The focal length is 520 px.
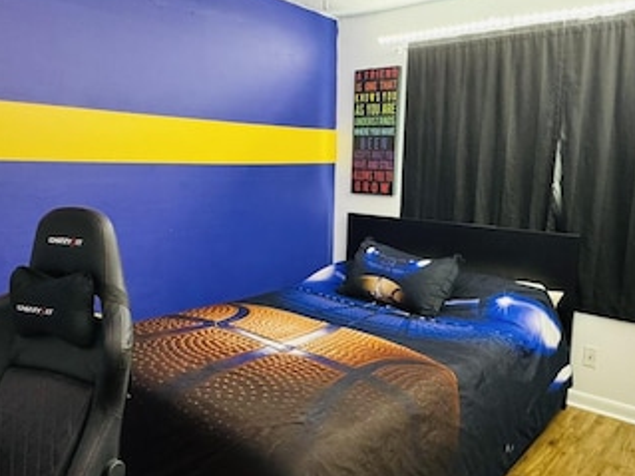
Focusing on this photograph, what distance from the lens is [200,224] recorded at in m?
3.41

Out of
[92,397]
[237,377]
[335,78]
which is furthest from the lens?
[335,78]

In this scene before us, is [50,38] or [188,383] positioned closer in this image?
[188,383]

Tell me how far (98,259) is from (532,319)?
2.07m

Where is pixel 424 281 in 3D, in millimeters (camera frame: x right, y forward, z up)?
(613, 2840, -239)

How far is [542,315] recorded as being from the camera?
262cm

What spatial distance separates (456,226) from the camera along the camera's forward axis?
10.9 ft

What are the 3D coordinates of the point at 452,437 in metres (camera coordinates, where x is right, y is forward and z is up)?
(0.51, 1.88, -0.73)

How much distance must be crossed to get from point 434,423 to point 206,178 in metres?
2.21

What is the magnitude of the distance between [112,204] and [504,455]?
2.38 meters

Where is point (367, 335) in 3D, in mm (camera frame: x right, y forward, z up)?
(244, 2375, -443)

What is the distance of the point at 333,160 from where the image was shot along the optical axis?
4172mm

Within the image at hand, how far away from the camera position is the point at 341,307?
2.82 metres

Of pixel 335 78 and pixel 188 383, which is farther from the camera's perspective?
pixel 335 78

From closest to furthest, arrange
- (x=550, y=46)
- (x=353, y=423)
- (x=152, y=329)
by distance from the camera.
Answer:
1. (x=353, y=423)
2. (x=152, y=329)
3. (x=550, y=46)

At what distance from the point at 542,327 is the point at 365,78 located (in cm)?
225

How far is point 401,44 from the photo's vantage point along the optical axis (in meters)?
3.67

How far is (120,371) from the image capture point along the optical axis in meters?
1.31

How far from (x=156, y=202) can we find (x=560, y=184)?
240 cm

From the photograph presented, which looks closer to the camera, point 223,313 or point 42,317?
point 42,317

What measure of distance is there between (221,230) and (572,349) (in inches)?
91.5

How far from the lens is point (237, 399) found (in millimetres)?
1765

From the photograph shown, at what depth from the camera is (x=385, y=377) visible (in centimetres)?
191
